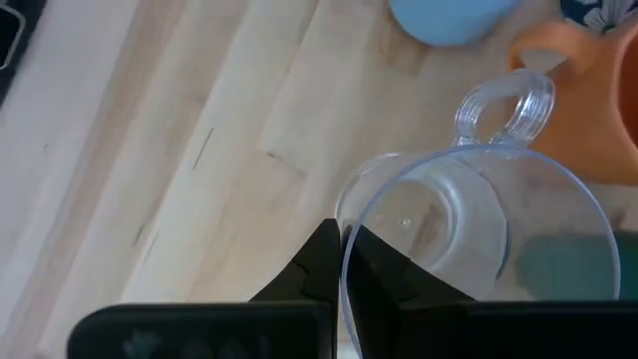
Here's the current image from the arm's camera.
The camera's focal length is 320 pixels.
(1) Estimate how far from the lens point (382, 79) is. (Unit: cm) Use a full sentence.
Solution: Relative to the camera, point (382, 79) sits at a depth of 23.6cm.
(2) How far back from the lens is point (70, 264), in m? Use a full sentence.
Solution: Relative to the camera, point (70, 264) sits at a depth of 0.241m.
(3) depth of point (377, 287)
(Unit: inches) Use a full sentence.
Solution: Along the camera's viewing axis, point (377, 287) is 2.8in out.
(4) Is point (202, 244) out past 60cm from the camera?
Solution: No.
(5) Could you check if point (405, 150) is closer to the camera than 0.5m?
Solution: Yes.
